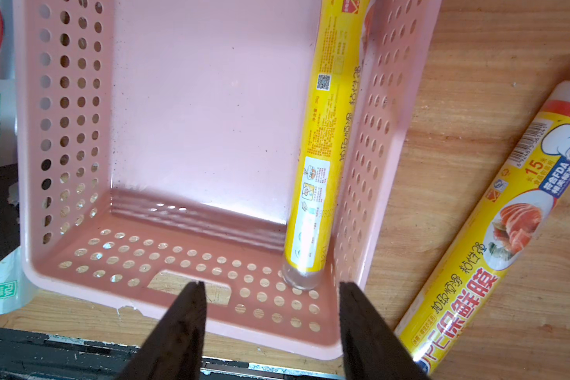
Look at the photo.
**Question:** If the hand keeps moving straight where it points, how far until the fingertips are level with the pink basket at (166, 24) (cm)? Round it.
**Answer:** approx. 20cm

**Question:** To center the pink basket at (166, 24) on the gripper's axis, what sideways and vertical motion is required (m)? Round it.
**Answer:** 0.10m left / 0.08m up

